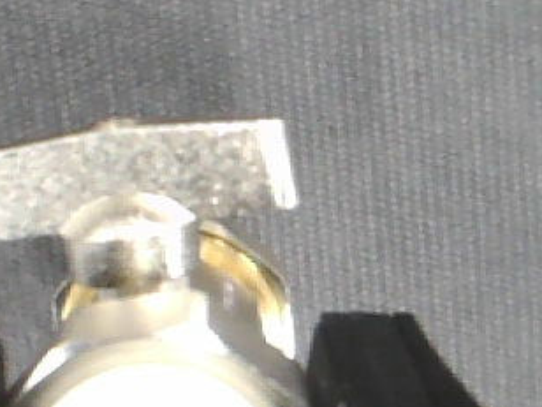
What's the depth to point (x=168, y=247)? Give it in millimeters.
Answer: approx. 107 mm
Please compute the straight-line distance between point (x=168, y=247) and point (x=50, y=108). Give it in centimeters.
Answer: approx. 5.0 cm
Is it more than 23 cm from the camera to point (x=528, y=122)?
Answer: no
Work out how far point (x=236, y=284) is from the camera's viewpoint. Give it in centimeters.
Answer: approx. 11.4 cm
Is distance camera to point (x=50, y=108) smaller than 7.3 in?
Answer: yes
